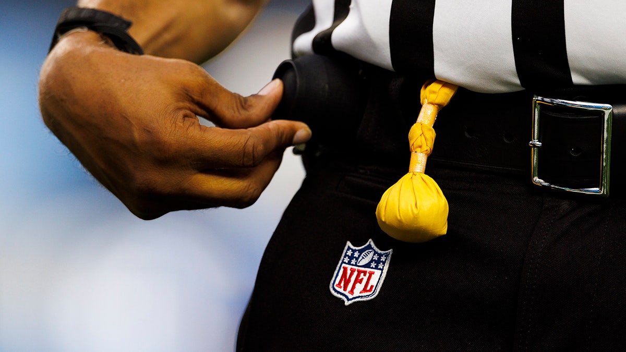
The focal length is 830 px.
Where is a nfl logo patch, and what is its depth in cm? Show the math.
Position in the image: (360, 272)
Edge pixels: (340, 298), (378, 249)
Apparent span = √((378 − 340)² + (298 − 249)²) = 62 px
Physical span ≈ 4.2 cm
Depth = focal length × physical span ÷ apparent span = 830 × 4.2 ÷ 62 = 56.2 cm
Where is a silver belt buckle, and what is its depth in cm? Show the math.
Position in the image: (604, 142)
Edge pixels: (541, 96), (606, 195)
Apparent span = √((606 − 541)² + (195 − 96)²) = 118 px
Physical span ≈ 6.9 cm
Depth = focal length × physical span ÷ apparent span = 830 × 6.9 ÷ 118 = 48.5 cm
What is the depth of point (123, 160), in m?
0.555
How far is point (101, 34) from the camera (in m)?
0.610
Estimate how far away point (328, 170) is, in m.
0.639
